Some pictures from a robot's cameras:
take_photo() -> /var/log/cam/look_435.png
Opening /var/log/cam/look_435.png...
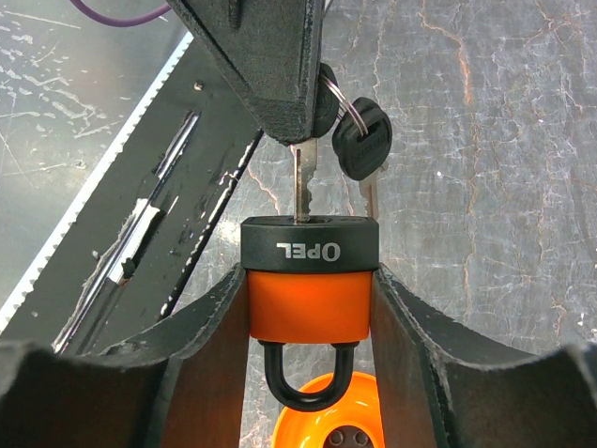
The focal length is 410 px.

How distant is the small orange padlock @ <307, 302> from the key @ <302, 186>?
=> approximately 3.8 cm
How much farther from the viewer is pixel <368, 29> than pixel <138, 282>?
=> approximately 7.9 cm
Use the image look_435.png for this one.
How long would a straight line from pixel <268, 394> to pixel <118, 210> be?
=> approximately 20.1 cm
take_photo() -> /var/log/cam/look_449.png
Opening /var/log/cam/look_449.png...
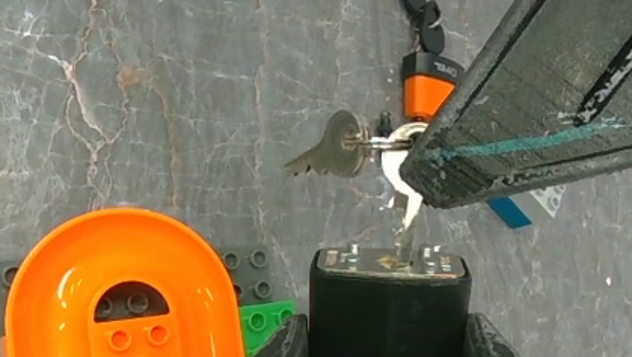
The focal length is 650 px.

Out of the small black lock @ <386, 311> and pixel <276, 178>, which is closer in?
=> the small black lock @ <386, 311>
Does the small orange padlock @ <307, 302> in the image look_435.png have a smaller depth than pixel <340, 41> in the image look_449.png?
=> yes
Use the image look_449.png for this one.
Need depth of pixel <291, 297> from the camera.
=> approximately 35.7 cm
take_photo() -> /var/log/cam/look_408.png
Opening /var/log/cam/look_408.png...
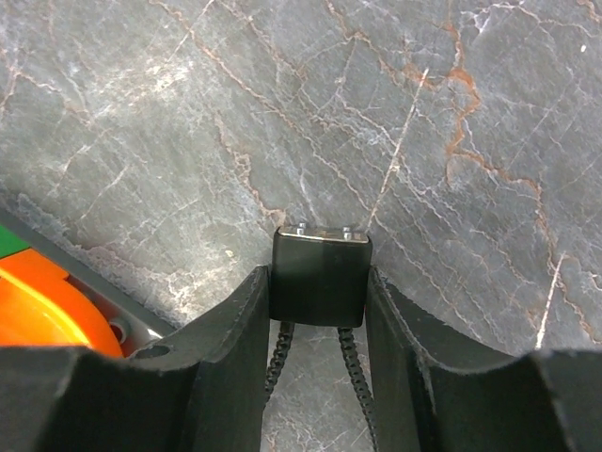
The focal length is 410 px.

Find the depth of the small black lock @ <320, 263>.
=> approximately 13.3 cm
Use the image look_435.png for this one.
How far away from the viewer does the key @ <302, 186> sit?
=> approximately 13.3 cm
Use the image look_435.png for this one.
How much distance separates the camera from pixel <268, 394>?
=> approximately 28.7 cm
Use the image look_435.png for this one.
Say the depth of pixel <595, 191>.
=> approximately 31.6 cm
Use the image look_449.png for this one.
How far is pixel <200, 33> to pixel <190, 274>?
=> approximately 13.8 cm
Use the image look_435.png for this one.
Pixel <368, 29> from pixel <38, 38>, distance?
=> approximately 35.8 cm
